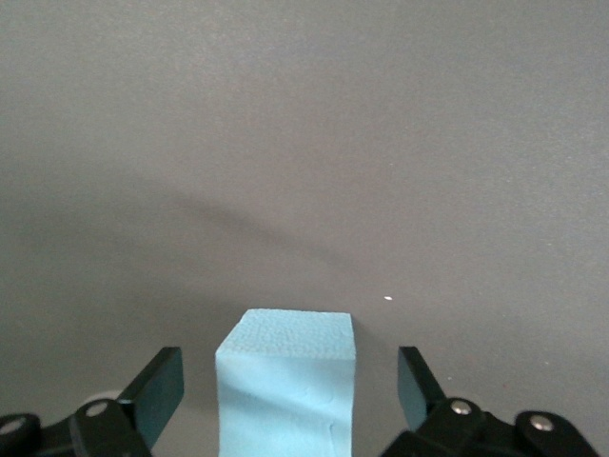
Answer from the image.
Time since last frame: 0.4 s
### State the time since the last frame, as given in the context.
The time since the last frame is 0.4 s.

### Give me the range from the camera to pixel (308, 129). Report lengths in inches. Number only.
7.8

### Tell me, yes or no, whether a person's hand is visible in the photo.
No, none is visible.

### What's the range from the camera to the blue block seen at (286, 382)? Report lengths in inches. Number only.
6.0

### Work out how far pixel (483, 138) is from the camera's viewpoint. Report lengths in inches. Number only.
7.6

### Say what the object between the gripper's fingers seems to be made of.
It seems to be made of foam or sponge.

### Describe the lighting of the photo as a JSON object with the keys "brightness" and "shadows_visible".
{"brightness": "dim", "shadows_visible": true}

